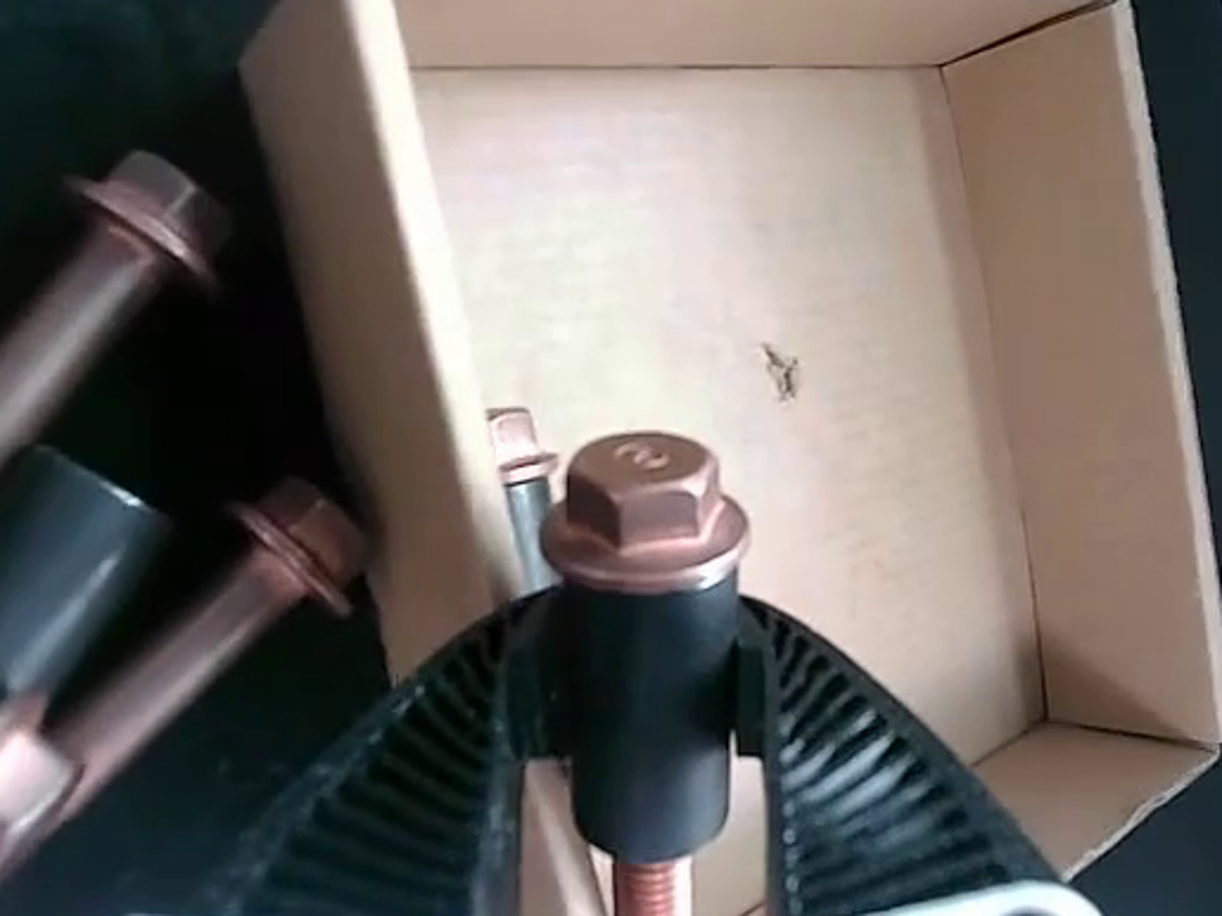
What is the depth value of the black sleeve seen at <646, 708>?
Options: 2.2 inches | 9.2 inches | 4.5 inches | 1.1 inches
4.5 inches
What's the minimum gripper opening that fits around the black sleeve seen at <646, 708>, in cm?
2.1 centimetres.
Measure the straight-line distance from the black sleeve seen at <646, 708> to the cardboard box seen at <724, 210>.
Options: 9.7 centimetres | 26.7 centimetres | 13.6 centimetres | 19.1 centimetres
13.6 centimetres
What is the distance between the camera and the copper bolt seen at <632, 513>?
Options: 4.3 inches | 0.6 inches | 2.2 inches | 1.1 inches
4.3 inches
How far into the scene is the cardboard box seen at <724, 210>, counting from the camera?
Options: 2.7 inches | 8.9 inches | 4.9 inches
8.9 inches
